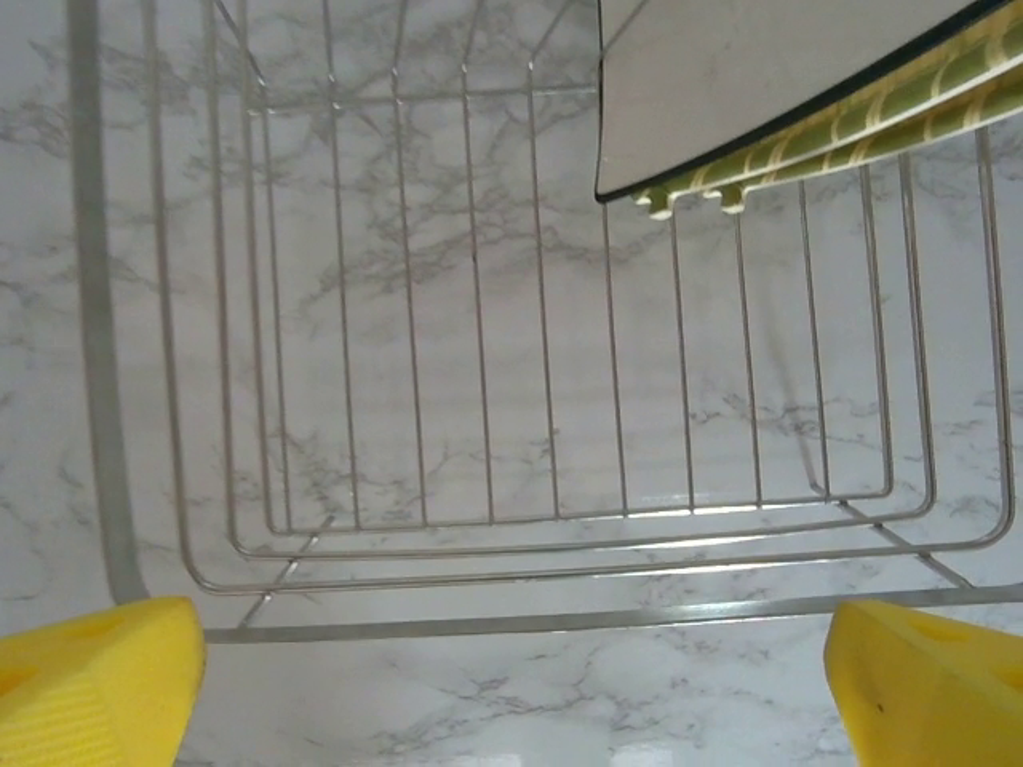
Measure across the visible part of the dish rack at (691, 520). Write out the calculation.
Physical span ~ 45.3 cm
Edge pixels: (82, 325), (1000, 288)
Apparent span = sqrt((1000 - 82)**2 + (325 - 288)**2) = 919 px
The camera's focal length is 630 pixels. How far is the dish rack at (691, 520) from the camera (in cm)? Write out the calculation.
Distance from the camera = focal length * physical span / apparent span = 630 * 45.3 / 919 = 31.1 cm
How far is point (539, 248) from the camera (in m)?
0.31
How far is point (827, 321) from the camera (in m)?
0.30
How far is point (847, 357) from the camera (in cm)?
30.5
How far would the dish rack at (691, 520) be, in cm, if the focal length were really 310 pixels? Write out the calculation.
Distance from the camera = focal length * physical span / apparent span = 310 * 45.3 / 919 = 15.3 cm
